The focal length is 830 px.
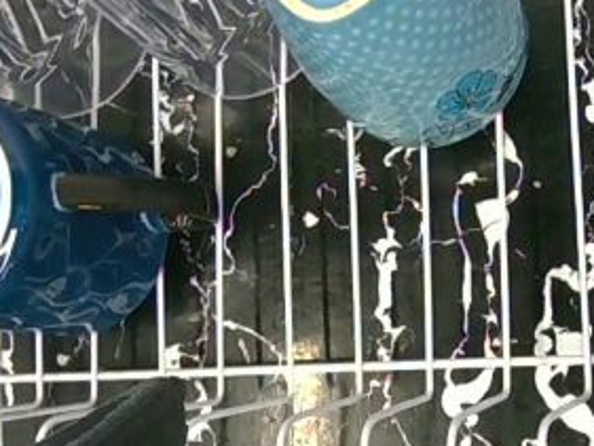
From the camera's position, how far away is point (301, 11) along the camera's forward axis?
0.782 feet

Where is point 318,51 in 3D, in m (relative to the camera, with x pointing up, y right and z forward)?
(0.051, 0.007, 0.254)

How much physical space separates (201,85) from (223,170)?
0.041 m

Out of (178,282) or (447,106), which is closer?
(447,106)

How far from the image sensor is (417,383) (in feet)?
1.128

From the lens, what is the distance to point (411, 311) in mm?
348

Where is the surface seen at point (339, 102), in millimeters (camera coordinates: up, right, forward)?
(41, 15, 292)

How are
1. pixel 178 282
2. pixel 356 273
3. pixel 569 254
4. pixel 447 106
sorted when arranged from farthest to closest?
1. pixel 178 282
2. pixel 356 273
3. pixel 569 254
4. pixel 447 106

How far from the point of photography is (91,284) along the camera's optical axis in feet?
1.084

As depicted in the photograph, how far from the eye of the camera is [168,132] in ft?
1.295

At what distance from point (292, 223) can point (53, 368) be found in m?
0.134

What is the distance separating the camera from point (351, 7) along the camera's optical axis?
0.232 meters

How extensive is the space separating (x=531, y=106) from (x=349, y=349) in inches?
5.05

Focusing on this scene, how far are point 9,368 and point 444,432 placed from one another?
0.688ft

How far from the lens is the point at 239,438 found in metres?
0.368

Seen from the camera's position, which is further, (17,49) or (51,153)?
(17,49)

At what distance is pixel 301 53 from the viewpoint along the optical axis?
265 mm

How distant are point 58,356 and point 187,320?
0.067 m

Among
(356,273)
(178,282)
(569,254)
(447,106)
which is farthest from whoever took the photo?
(178,282)

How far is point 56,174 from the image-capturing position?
0.300m

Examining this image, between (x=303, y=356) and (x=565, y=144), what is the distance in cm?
14.4

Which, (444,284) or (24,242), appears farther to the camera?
(444,284)

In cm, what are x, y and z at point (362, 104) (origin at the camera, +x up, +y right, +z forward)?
(4.0, 2.3, 28.3)
